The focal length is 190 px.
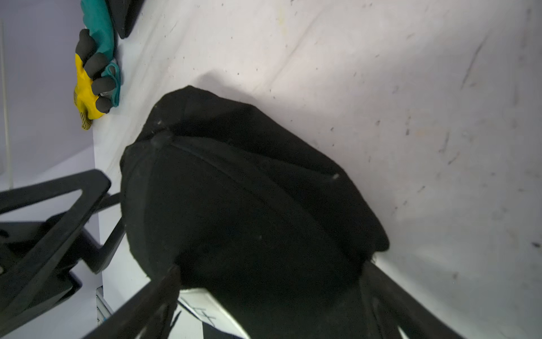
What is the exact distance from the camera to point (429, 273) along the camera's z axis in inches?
3.73

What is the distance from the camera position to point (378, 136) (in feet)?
0.345

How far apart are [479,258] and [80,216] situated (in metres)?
0.236

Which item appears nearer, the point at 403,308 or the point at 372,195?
the point at 403,308

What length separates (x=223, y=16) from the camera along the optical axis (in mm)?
171

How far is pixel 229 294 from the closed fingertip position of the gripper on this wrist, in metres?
0.021

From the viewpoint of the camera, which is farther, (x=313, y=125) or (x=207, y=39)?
(x=207, y=39)

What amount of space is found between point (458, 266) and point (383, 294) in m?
0.045

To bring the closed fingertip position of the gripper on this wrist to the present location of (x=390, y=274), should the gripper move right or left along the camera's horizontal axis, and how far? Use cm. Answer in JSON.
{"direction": "right", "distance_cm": 6.7}

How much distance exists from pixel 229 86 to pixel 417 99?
136mm

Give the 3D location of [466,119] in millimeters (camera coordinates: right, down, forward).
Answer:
(89, -19, 85)

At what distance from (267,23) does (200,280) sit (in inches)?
6.51

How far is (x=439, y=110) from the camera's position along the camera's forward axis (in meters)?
0.090

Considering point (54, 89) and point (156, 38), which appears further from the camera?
point (54, 89)

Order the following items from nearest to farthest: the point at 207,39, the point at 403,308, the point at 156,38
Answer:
the point at 403,308, the point at 207,39, the point at 156,38

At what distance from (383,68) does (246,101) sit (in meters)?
0.098

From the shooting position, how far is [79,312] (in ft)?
1.490

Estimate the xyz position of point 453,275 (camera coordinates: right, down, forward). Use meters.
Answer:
(0.088, 0.048, 0.090)

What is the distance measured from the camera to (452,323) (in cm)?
9.1

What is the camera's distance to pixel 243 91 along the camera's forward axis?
0.524 feet

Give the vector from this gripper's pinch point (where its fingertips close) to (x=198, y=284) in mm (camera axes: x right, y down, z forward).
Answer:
(-36, 5, 1)

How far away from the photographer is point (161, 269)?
0.344 feet

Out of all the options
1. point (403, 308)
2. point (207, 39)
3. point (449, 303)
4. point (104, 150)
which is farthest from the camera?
point (104, 150)

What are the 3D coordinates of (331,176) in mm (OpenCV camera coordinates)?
(37, 5, 111)

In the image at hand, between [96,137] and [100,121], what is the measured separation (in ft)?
0.168

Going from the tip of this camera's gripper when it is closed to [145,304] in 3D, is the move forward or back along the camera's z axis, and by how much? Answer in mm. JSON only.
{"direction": "back", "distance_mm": 25}

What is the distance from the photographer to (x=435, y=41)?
89mm
